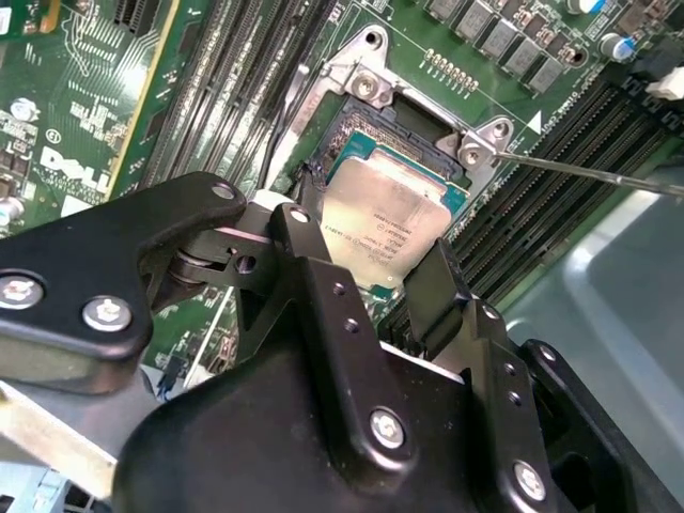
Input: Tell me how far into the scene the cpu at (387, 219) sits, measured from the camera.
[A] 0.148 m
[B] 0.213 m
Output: [A]
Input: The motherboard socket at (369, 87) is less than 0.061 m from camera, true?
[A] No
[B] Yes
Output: [A]
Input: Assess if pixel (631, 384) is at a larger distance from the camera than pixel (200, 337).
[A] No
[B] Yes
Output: [A]
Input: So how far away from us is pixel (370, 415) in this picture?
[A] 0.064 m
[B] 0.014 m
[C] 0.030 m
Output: [A]
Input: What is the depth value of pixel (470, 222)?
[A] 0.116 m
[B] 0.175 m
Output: [B]
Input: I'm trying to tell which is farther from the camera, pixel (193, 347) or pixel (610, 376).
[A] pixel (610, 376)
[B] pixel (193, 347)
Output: [B]
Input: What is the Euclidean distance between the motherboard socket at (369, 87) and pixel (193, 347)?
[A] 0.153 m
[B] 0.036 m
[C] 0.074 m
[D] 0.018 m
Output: [A]
